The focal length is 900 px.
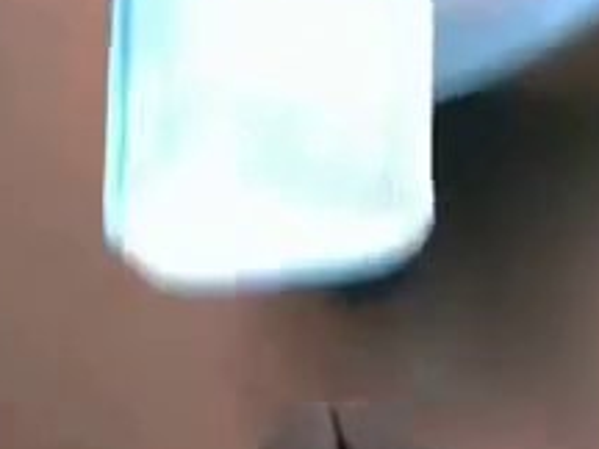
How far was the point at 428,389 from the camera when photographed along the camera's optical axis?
0.28m

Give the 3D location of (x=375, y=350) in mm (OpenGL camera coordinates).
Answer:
(24, -40, -288)

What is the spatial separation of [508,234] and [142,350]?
130 millimetres

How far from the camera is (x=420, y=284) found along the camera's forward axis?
0.979 feet

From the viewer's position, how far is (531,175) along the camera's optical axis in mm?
314

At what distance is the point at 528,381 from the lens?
269 millimetres

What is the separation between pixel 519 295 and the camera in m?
0.29

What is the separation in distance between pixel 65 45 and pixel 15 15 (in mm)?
44

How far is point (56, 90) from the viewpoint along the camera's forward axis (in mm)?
405

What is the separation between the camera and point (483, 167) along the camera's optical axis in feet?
1.05

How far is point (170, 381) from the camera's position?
0.30m

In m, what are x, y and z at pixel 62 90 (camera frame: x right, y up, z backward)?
(-0.107, 0.060, -0.404)

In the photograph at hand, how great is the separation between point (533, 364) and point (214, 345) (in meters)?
0.10
